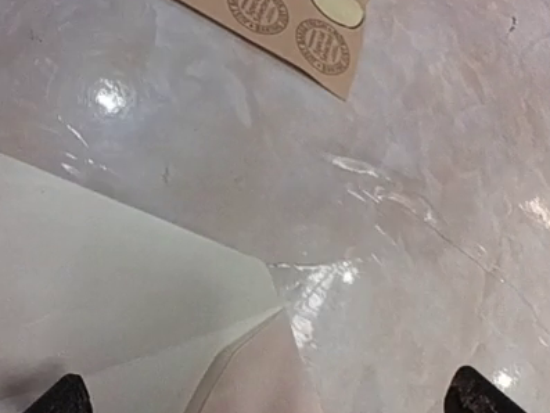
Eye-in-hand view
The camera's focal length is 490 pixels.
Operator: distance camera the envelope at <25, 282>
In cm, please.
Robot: Roughly 10.6 centimeters from the viewpoint.
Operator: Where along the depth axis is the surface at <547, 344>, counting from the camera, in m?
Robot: Maybe 0.190 meters.
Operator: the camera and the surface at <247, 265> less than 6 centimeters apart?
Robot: no
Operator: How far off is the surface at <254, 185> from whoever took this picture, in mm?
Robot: 144 millimeters or so.
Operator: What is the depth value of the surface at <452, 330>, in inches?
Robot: Somewhere near 6.5 inches.
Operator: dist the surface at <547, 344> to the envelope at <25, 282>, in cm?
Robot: They're about 20.4 centimeters apart.
